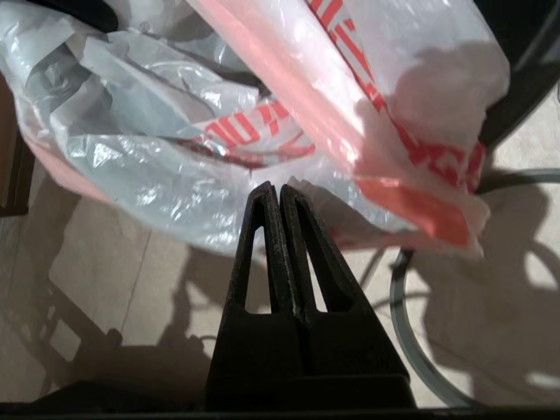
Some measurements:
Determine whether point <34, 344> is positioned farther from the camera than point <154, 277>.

yes

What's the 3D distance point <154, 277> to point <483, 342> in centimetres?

42.4 centimeters

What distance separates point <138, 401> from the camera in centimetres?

52.0 centimeters

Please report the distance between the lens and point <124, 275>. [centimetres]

57.9 centimeters

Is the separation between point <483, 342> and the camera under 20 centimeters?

no

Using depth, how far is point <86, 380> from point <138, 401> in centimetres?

19.1 centimeters

